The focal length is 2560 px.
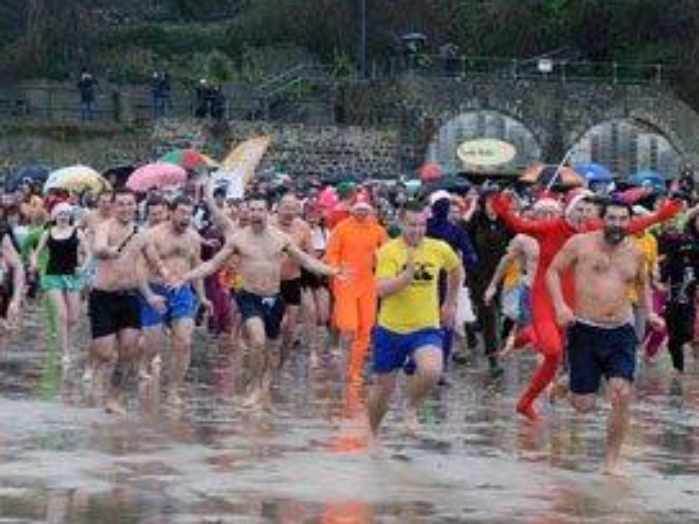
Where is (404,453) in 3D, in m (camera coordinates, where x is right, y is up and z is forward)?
(0.32, -1.11, 14.81)

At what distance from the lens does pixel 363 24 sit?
62.3 meters

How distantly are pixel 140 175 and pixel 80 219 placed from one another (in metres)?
11.9

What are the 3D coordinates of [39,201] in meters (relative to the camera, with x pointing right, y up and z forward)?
(-3.10, 0.60, 25.80)

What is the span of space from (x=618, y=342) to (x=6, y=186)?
3025cm

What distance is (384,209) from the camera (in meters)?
30.0

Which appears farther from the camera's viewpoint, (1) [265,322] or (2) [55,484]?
(1) [265,322]

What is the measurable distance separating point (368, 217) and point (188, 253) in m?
1.39

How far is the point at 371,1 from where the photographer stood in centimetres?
6564

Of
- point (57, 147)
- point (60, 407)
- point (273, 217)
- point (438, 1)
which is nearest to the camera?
point (60, 407)

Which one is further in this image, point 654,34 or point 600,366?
point 654,34

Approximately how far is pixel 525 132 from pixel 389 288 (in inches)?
1854

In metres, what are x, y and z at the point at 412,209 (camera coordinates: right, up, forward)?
(0.40, 0.34, 16.41)

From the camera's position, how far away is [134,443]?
15.2 meters

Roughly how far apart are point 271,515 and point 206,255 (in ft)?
44.0

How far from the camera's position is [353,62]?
64.5m

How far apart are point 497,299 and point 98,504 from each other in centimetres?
1100

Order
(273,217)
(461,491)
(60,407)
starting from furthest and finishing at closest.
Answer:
(273,217) → (60,407) → (461,491)

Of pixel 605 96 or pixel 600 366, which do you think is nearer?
pixel 600 366

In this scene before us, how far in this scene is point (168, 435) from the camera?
1570 cm

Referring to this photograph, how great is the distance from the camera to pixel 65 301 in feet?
71.2

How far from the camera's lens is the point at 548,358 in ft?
55.3

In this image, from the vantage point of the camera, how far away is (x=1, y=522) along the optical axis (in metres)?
11.7
